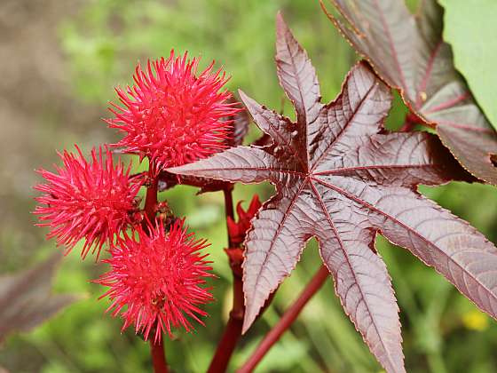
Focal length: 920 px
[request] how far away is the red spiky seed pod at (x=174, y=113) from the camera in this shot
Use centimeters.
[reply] ~22.6 cm.
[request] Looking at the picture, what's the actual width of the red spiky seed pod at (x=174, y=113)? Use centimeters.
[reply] ~3.1 cm.
